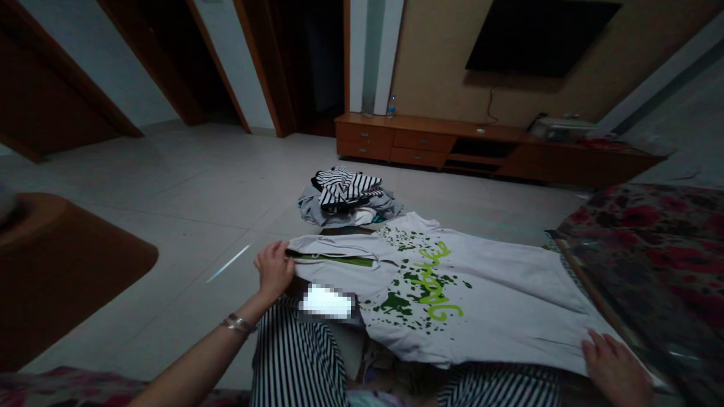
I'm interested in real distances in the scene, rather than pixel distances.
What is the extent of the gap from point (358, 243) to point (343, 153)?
1.45 meters

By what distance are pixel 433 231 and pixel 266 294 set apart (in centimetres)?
51.1

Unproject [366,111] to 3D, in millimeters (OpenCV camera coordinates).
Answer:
(51, -1157, 1862)

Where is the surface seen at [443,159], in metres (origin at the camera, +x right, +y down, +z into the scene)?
(0.747, -0.524, 1.721)

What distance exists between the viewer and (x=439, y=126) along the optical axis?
168.5 cm

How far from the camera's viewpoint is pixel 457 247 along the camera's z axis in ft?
1.89

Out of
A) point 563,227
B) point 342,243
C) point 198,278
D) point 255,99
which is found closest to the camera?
point 342,243

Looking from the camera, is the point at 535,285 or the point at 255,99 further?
the point at 255,99

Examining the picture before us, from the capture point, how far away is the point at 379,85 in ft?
5.54

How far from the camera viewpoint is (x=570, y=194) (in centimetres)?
164.1

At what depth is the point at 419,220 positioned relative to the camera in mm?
666

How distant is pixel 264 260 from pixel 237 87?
2545mm

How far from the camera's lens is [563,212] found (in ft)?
4.96

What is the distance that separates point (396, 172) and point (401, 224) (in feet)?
4.43

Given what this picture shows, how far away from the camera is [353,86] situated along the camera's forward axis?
5.642ft

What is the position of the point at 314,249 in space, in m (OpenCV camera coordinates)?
(-0.133, 0.172, 0.537)

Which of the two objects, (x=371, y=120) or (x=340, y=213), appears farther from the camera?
(x=371, y=120)

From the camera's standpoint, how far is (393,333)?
0.37m

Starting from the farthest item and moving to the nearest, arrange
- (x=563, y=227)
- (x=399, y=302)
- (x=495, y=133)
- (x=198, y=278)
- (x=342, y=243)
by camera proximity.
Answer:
(x=495, y=133) → (x=563, y=227) → (x=198, y=278) → (x=342, y=243) → (x=399, y=302)

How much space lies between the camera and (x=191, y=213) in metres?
1.29

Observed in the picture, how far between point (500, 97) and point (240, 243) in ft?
7.98

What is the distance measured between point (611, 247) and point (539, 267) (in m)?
0.72

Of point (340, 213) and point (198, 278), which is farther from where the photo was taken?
point (198, 278)
